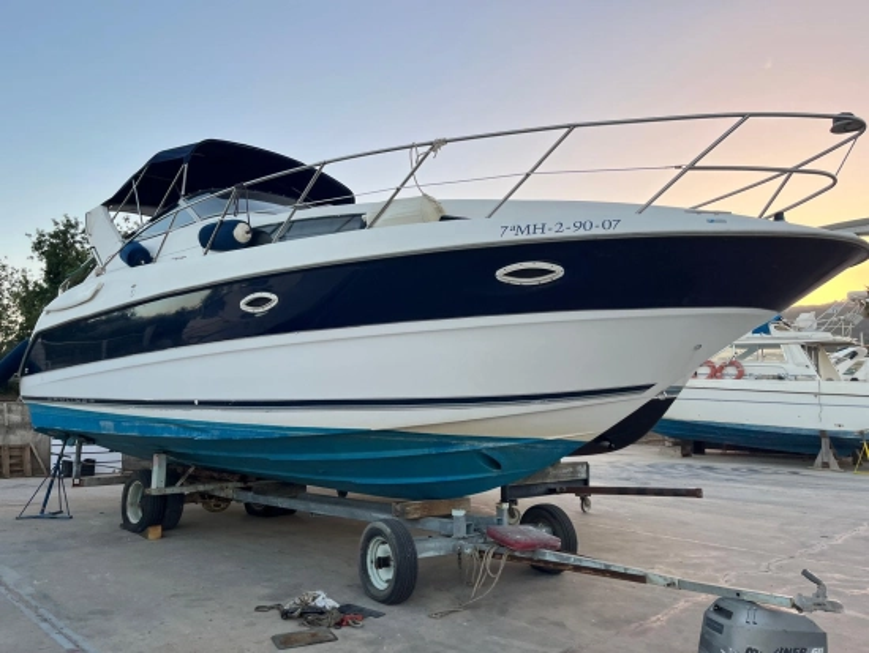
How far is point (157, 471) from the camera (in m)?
5.969
